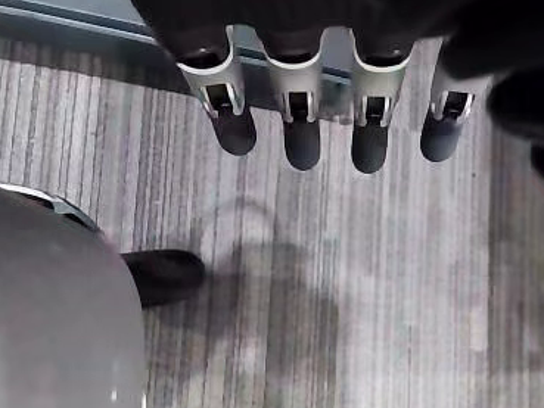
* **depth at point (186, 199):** 611 mm
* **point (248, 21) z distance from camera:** 90 mm
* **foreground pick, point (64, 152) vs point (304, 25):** point (304, 25)
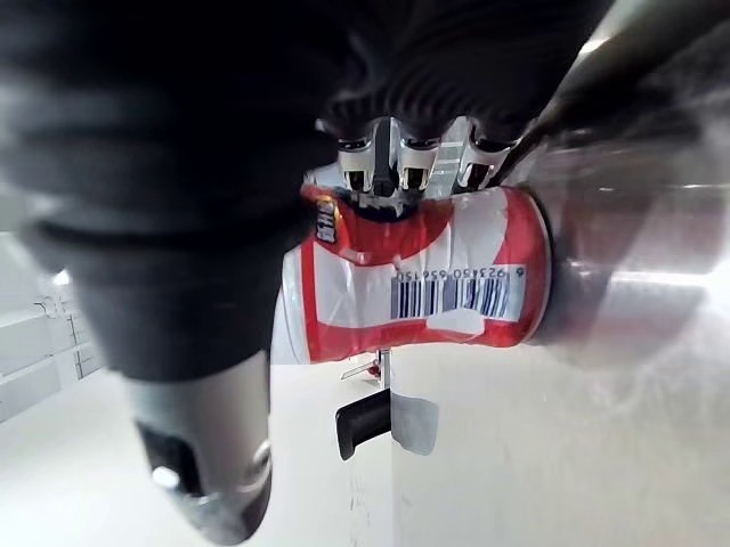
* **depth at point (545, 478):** 155 mm
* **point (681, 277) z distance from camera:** 91 mm
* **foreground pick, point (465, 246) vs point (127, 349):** point (127, 349)
